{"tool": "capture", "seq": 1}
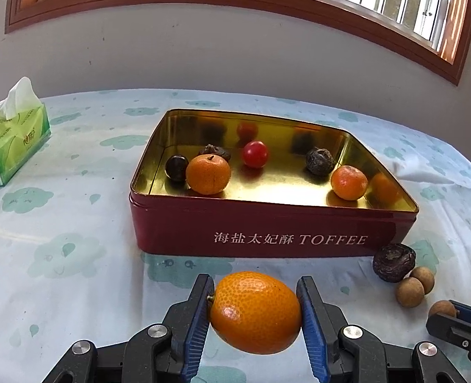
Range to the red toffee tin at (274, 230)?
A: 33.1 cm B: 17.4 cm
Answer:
B
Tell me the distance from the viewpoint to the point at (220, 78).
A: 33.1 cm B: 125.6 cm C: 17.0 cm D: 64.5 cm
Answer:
D
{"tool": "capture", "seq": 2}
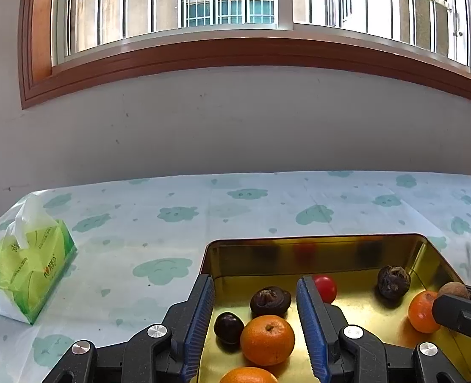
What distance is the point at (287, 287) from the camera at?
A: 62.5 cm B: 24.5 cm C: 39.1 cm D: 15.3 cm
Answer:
B
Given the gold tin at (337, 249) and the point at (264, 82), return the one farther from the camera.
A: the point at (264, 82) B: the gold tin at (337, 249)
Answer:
A
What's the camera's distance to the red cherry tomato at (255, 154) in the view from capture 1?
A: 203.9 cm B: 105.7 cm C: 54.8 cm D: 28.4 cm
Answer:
D
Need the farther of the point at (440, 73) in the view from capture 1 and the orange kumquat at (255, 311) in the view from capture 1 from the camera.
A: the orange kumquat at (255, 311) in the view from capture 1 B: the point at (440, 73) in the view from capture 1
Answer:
B
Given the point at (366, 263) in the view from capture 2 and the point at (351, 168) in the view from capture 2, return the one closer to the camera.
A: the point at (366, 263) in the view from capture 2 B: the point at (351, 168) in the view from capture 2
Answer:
A
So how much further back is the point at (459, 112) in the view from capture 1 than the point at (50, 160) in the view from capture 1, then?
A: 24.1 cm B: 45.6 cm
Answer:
B
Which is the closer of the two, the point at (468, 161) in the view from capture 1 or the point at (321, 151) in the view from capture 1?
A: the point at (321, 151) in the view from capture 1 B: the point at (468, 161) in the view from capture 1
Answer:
A
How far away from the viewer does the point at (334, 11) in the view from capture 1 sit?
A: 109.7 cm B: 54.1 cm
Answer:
B
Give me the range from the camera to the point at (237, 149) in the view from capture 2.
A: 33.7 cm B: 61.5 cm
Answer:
B
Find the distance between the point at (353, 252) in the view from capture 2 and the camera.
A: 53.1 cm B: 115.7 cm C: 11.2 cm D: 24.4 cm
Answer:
D
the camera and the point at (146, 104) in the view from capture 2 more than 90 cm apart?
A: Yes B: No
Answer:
B
